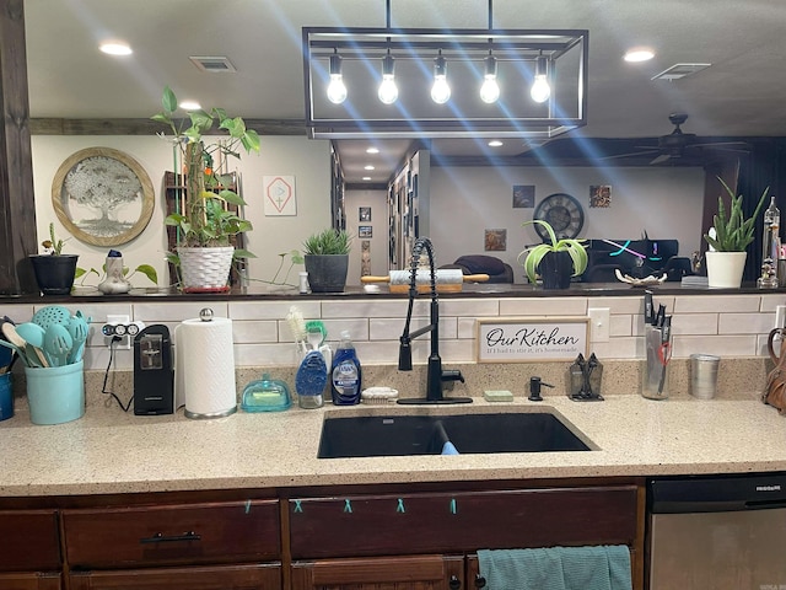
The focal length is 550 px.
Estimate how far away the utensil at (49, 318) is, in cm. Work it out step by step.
Endpoints: (31, 320), (72, 313)
Actual span ≈ 11.9 cm
Span in pixels = √((72 − 31)² + (320 − 313)²) = 42 px
Depth = focal length × actual span ÷ span in pixels = 550 × 11.9 ÷ 42 = 155.8 cm
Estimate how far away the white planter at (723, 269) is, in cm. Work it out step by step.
Endpoints: (705, 258), (746, 258)
Actual span ≈ 13.7 cm
Span in pixels = 746 − 705 = 41 px
Depth = focal length × actual span ÷ span in pixels = 550 × 13.7 ÷ 41 = 183.8 cm
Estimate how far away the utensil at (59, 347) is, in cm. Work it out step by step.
Endpoints: (57, 323), (57, 366)
Actual span ≈ 12.0 cm
Span in pixels = 366 − 323 = 43 px
Depth = focal length × actual span ÷ span in pixels = 550 × 12.0 ÷ 43 = 153.5 cm
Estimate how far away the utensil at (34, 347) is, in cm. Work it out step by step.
Endpoints: (27, 322), (46, 367)
Actual span ≈ 13.2 cm
Span in pixels = √((46 − 27)² + (367 − 322)²) = 49 px
Depth = focal length × actual span ÷ span in pixels = 550 × 13.2 ÷ 49 = 148.2 cm
